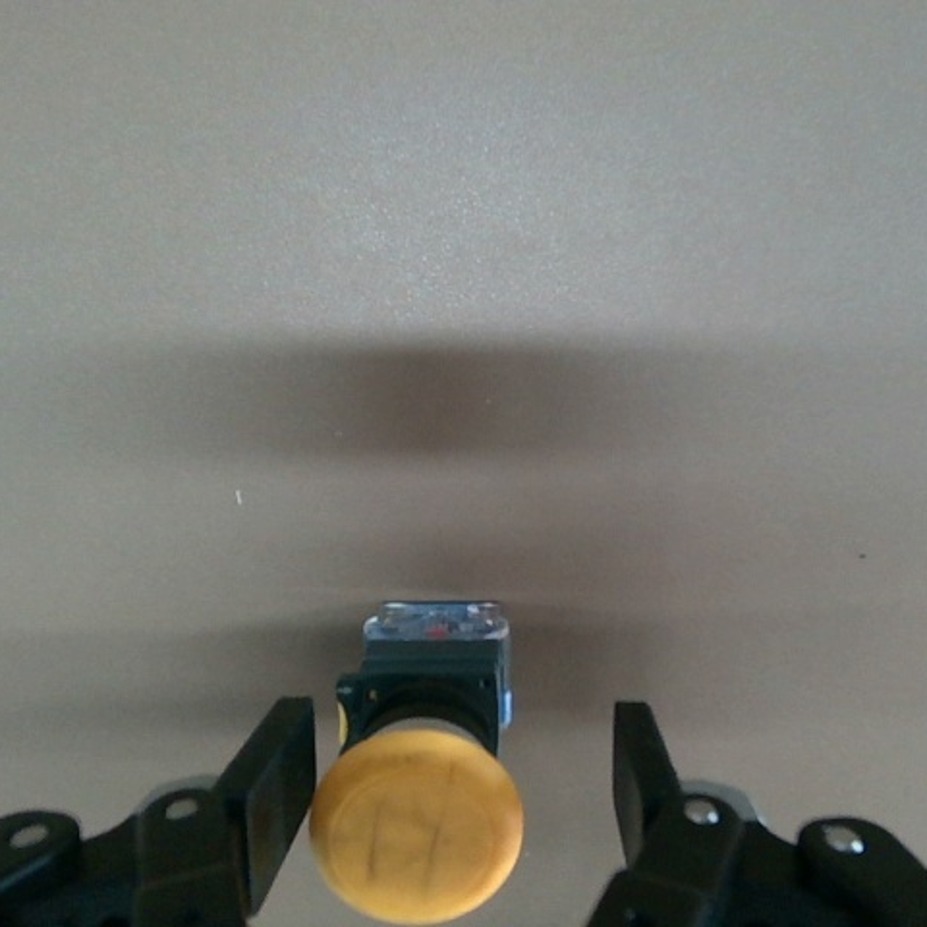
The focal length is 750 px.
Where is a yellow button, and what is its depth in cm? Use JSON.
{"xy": [418, 812], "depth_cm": 13.0}
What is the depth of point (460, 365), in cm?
19.2
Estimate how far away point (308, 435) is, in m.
0.19
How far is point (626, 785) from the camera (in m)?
0.13
